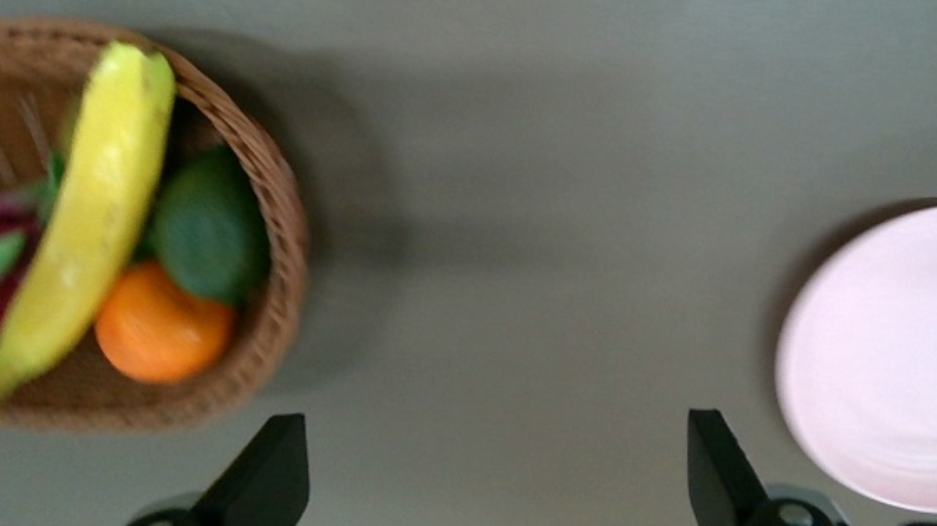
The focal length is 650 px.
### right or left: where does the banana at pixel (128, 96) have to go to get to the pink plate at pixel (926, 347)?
Right.

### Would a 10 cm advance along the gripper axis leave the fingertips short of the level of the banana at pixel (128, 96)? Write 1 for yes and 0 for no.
1

